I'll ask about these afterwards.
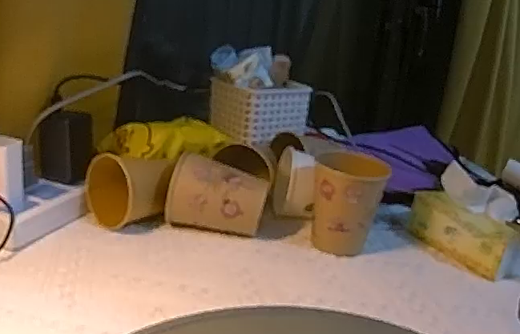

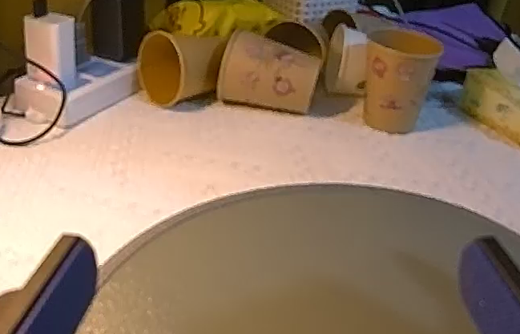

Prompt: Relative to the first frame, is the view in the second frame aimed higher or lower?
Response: lower

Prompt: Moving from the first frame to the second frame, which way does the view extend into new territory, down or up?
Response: down

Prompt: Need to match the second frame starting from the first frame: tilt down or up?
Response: down

